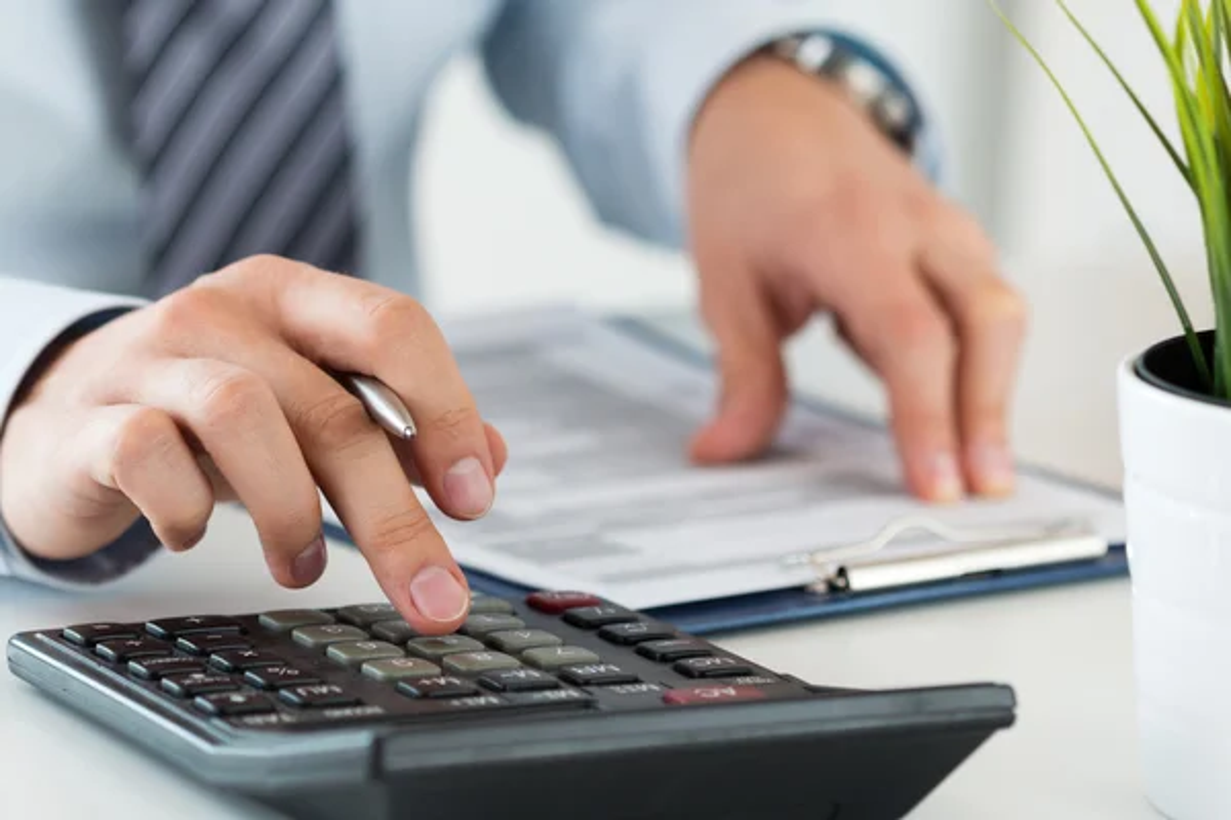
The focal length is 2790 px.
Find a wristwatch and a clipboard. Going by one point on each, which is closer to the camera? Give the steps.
Wristwatch: at (856, 80), depth ≈ 117.8 cm
Clipboard: at (875, 556), depth ≈ 82.7 cm
Compare the depths: 82.7 < 117.8
Closer to the camera: clipboard
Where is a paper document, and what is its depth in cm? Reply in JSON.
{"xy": [651, 490], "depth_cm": 91.8}
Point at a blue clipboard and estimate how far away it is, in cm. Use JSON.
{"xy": [817, 599], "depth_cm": 79.7}
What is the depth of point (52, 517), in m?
0.800
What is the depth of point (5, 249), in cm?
122.6
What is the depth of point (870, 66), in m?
1.176
